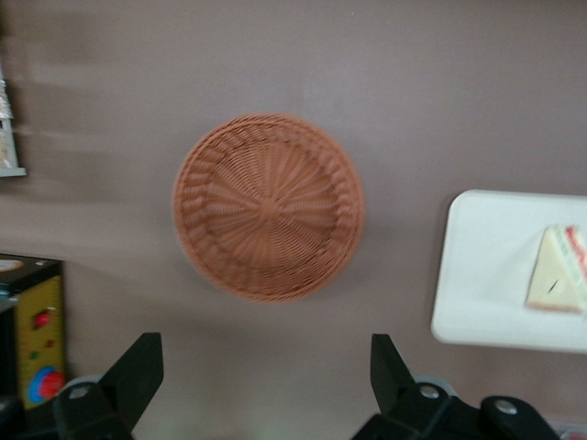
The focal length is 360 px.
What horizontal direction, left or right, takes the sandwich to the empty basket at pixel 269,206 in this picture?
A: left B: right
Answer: A: left
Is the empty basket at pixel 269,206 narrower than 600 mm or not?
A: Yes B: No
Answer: A: Yes
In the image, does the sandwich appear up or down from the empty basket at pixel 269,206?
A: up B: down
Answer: B: down
